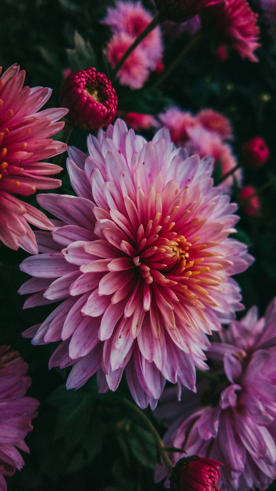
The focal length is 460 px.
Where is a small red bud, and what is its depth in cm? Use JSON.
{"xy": [88, 99], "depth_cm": 12.5}
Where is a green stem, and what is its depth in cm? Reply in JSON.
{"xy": [151, 429], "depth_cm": 14.9}
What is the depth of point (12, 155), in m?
0.116
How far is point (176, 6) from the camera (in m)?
0.144
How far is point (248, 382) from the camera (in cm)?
15.6
